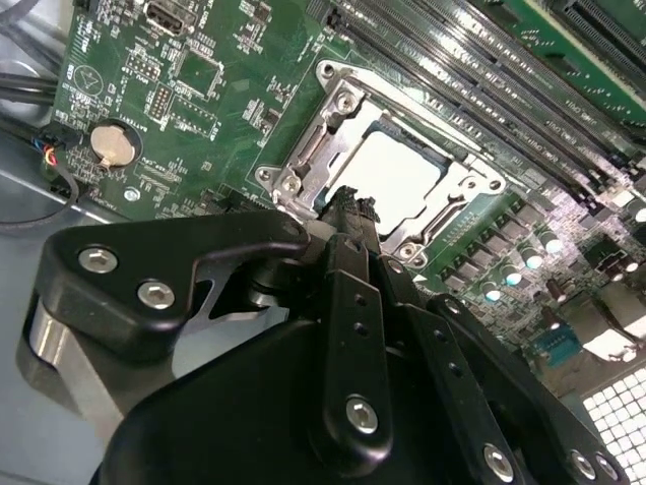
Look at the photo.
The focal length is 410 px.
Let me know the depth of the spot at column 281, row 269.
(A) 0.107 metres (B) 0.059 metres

A

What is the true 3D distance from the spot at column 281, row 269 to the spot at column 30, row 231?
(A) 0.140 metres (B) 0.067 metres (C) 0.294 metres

A

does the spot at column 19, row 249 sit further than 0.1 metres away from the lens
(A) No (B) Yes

B

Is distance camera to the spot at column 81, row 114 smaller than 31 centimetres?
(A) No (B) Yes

B

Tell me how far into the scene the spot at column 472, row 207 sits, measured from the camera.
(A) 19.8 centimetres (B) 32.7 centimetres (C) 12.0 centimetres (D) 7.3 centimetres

A

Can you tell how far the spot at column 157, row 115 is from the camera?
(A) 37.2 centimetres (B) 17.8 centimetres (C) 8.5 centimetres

B

